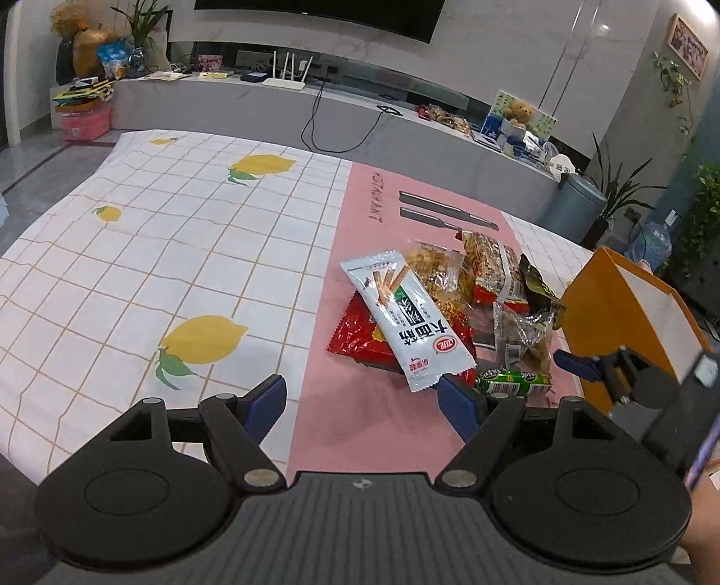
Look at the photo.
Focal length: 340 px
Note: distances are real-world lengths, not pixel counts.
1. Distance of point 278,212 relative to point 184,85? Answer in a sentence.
I get 1.40 metres.
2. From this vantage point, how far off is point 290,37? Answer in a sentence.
Its depth is about 1.27 metres.
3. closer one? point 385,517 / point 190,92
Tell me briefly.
Closer: point 385,517
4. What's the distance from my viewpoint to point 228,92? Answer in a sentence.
It's roughly 1.25 metres from the lens.
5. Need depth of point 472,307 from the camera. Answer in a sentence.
The depth is 0.32 metres.
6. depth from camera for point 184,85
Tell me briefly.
1.20 metres from the camera.
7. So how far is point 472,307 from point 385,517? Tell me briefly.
Around 0.29 metres.
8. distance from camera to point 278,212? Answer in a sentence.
The depth is 0.39 metres.
